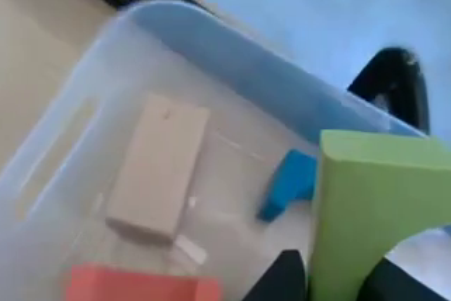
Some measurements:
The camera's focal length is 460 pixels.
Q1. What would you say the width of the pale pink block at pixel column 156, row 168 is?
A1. 3.0 cm

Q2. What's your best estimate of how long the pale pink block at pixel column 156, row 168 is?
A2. 6.2 cm

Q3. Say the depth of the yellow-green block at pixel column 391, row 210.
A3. 8.4 cm

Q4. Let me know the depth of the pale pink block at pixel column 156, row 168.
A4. 19.9 cm

